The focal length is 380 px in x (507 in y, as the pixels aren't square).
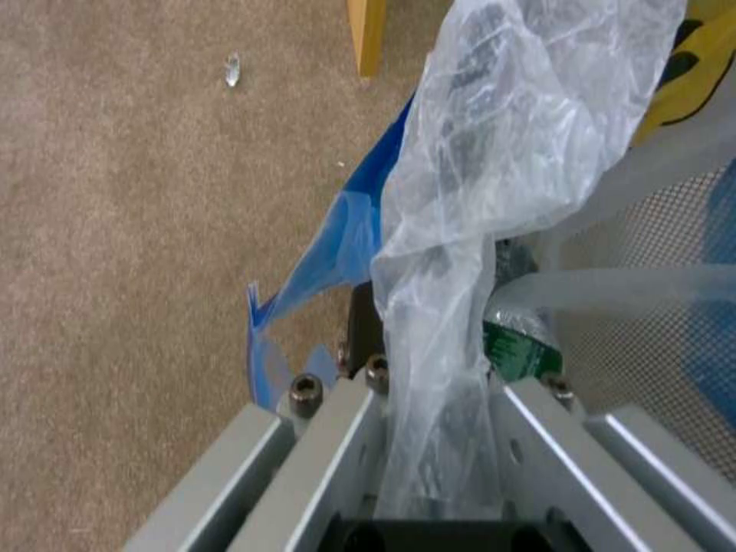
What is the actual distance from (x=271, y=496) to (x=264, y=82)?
1.664 ft

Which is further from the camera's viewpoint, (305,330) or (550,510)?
(305,330)

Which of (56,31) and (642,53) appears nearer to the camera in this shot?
(642,53)

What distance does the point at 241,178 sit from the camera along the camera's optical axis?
45.7cm

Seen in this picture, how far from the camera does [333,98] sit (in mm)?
507

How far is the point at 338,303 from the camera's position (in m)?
0.43

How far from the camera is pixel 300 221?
0.45m

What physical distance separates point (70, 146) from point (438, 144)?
20.20 inches

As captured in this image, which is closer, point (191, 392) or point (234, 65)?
point (191, 392)

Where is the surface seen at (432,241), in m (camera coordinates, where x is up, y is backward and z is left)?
(0.008, -0.105, -0.019)

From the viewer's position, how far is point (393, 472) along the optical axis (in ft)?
0.31

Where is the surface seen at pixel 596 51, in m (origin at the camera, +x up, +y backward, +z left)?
(0.048, -0.103, -0.064)

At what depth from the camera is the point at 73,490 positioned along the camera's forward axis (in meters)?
0.35

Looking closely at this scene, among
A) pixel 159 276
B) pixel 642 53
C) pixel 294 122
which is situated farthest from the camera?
pixel 294 122

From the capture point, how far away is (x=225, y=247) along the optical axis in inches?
16.93

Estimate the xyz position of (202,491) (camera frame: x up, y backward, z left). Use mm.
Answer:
(-28, -66, 29)

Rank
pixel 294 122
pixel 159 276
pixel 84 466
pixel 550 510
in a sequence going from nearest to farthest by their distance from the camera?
1. pixel 550 510
2. pixel 84 466
3. pixel 159 276
4. pixel 294 122

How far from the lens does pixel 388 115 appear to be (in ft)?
1.67

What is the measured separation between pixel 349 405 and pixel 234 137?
44.8cm

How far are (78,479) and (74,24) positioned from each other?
0.44 meters

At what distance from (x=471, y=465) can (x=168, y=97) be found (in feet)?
1.71

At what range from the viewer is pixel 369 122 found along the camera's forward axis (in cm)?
50.3

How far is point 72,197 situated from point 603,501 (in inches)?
21.10
